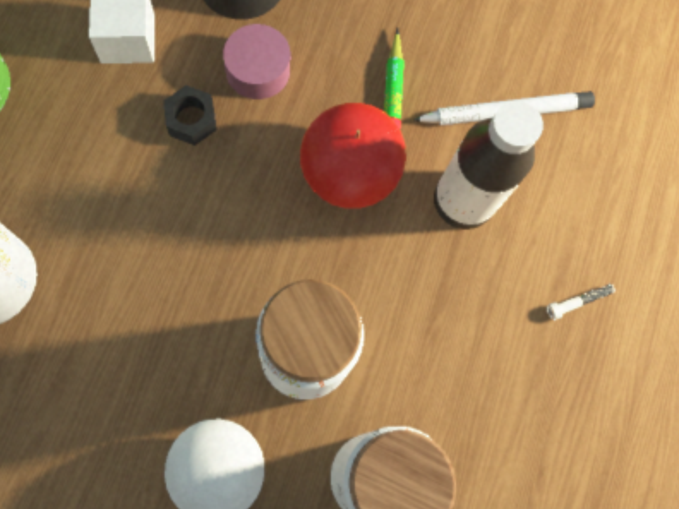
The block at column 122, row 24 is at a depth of 23.8in.
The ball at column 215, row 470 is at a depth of 20.0in.
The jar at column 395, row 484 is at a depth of 17.1in.
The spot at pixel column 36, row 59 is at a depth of 25.2in.
